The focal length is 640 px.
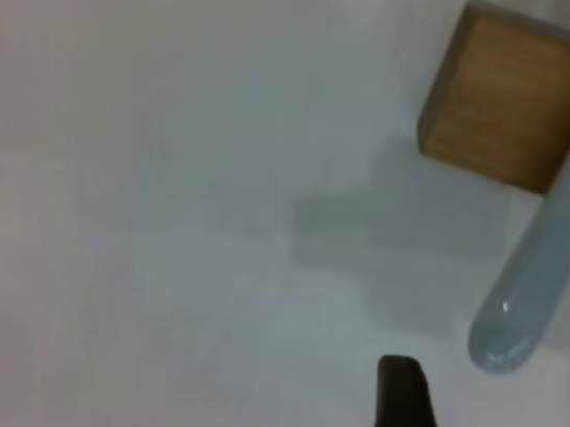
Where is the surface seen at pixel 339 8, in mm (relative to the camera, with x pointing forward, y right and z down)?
(174, 15, -55)

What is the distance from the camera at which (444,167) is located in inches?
7.19

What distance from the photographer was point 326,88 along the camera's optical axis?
0.181 m

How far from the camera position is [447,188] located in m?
0.184

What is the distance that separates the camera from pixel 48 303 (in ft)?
0.722

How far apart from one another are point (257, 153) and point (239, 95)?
1.8 centimetres

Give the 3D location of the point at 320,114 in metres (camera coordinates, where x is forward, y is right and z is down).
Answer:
(0.184, 0.010, -0.028)

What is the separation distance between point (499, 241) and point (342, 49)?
0.072 meters

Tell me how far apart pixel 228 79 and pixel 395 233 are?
0.218ft

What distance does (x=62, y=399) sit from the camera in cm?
23.2

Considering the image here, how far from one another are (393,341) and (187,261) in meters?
0.070

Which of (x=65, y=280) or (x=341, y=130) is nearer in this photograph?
(x=341, y=130)

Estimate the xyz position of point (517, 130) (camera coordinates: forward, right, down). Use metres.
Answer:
(0.146, 0.053, -0.019)

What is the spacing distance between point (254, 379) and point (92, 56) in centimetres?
11.5

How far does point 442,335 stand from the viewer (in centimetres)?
20.0

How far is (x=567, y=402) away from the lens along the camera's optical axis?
0.201 meters

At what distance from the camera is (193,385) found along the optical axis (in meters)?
0.222

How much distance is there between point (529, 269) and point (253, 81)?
0.093m

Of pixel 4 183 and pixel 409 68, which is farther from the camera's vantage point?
pixel 4 183

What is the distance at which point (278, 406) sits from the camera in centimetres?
21.9
